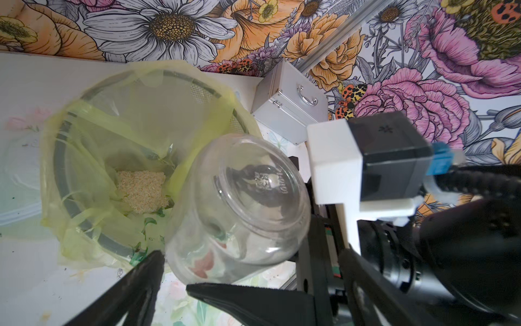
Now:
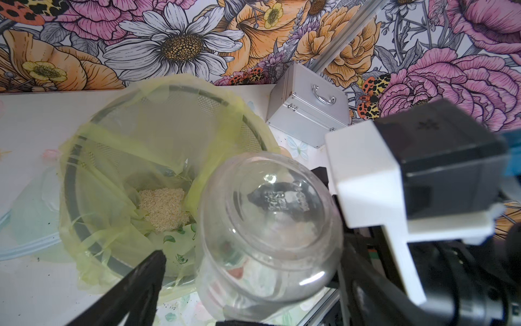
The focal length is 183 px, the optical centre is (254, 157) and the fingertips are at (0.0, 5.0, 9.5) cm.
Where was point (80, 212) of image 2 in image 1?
[70, 189]
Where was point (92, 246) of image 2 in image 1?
[82, 223]
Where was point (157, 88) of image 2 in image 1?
[152, 72]
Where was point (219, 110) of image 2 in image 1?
[211, 100]
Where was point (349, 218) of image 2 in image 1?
[319, 196]
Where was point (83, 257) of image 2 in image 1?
[73, 232]
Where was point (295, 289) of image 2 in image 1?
[268, 255]
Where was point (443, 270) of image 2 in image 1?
[376, 246]
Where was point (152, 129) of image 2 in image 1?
[141, 112]
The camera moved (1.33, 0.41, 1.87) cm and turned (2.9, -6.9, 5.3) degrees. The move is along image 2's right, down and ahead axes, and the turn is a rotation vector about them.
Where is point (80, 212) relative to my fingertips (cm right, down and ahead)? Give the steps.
Same point in image 1: (70, 189)
Lens distortion: small
With the camera's turn undone = (70, 189) rotated by (-2.9, 6.9, -5.3) degrees = (112, 209)
Parallax in x = 112 - 80 = 32 px
Pixels from centre = 112 - 254 = -142 px
Depth = (focal length * move right - pixels from centre * move ahead) / parallax = (183 * 1.33 - (-142) * 1.87) / 32 = (243.39 - (-265.54)) / 32 = 508.93 / 32 = 15.9 cm
Right of the camera: about -15.1 cm
Down from the camera: about 4.4 cm
From the fingertips = (right, down, depth) - fingertips = (-15.1, 4.4, 15.9) - (0.0, 5.0, 9.5) = (-15.1, -0.6, 6.4) cm
If I closed now, would that point be between the fingertips? no
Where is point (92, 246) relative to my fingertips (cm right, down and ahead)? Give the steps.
Same point in image 1: (82, 223)
Lens distortion: small
With the camera's turn undone = (82, 223) rotated by (-2.9, 6.9, -5.3) degrees = (123, 240)
Parallax in x = 123 - 92 = 31 px
Pixels from centre = 123 - 254 = -131 px
Depth = (focal length * move right - pixels from centre * move ahead) / parallax = (183 * 1.33 - (-131) * 1.87) / 31 = (243.39 - (-244.97)) / 31 = 488.36 / 31 = 15.8 cm
Right of the camera: about -14.1 cm
Down from the camera: about 7.2 cm
From the fingertips = (right, down, depth) - fingertips = (-14.1, 7.2, 15.8) - (0.0, 5.0, 9.5) = (-14.1, 2.2, 6.3) cm
If I closed now, would that point be between the fingertips? no
